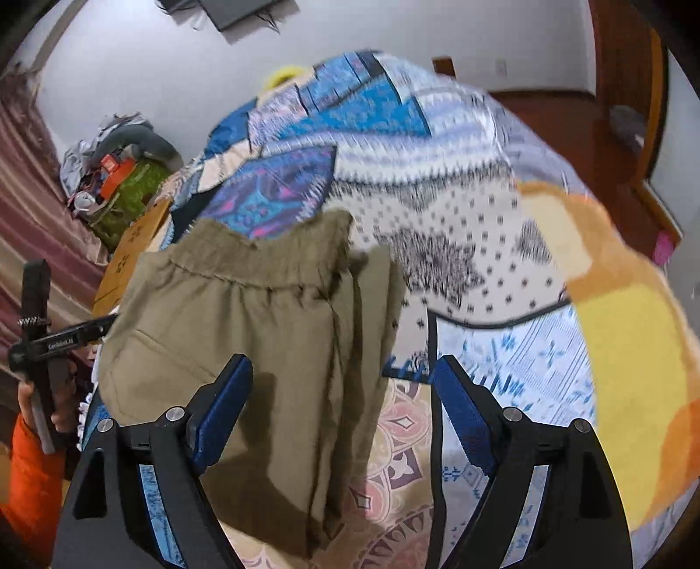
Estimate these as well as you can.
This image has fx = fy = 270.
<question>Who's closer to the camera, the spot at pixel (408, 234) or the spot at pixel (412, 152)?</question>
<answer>That would be the spot at pixel (408, 234).</answer>
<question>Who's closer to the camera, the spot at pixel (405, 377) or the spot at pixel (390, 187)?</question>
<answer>That would be the spot at pixel (405, 377).</answer>
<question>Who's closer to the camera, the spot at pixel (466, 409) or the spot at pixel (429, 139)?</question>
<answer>That would be the spot at pixel (466, 409).</answer>
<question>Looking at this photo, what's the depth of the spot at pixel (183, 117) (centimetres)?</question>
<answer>The depth is 121.2 cm.</answer>
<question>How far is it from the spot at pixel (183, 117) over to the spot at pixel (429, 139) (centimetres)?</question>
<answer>I get 165.0 cm.</answer>
